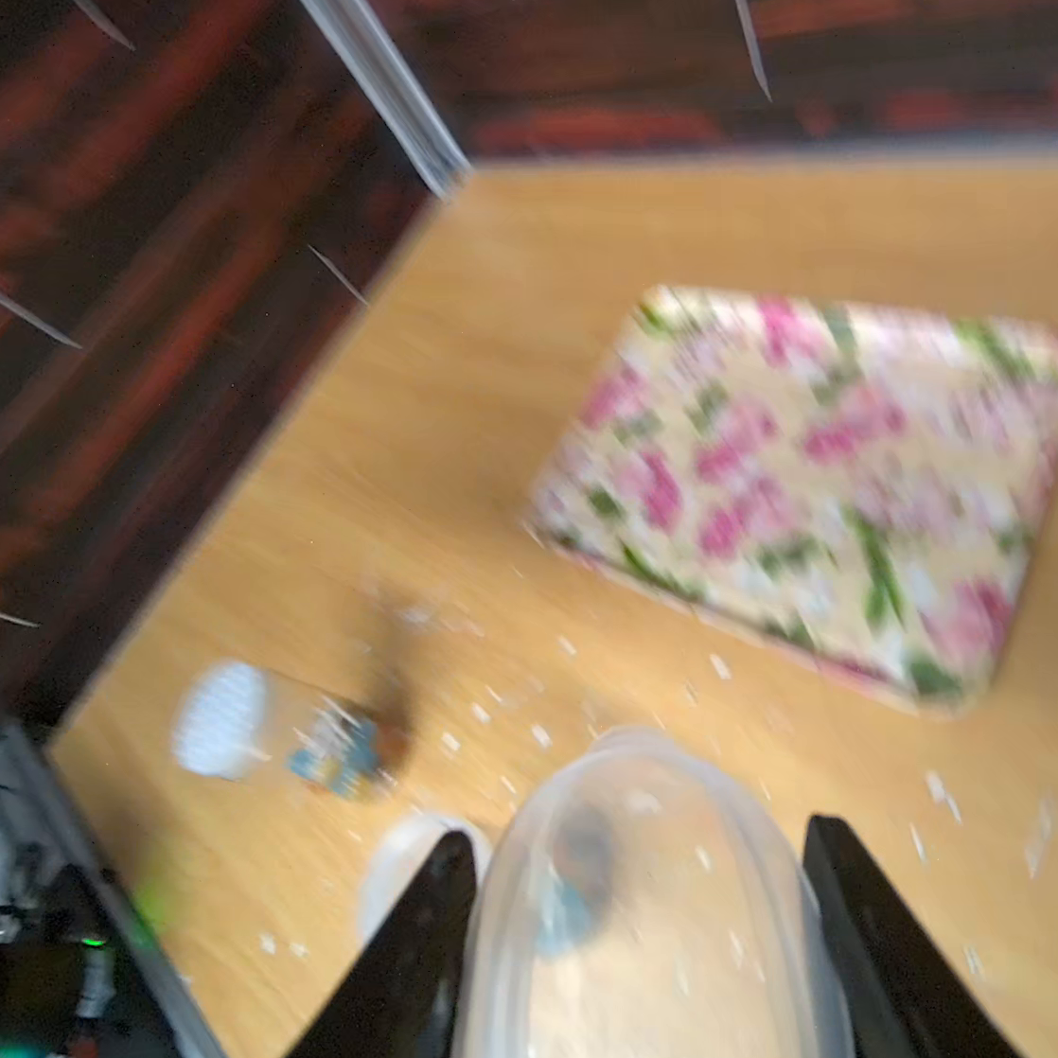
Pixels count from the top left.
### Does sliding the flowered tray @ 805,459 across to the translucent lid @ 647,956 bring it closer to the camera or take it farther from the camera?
Closer.

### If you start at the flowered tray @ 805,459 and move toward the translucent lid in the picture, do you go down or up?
Down.

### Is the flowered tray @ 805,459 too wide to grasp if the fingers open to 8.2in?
Yep.

